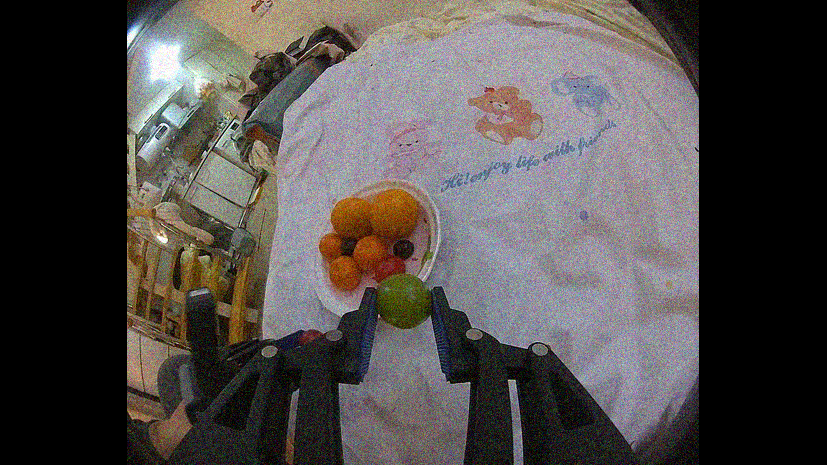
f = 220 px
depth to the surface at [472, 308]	20 centimeters
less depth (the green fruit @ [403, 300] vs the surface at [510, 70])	the green fruit @ [403, 300]
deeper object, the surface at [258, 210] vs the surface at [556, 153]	the surface at [258, 210]
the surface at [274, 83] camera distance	60 centimeters
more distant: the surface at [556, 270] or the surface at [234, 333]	the surface at [234, 333]
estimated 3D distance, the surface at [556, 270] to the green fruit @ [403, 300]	16 centimeters
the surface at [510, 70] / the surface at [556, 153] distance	23 centimeters
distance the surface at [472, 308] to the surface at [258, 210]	232 centimeters
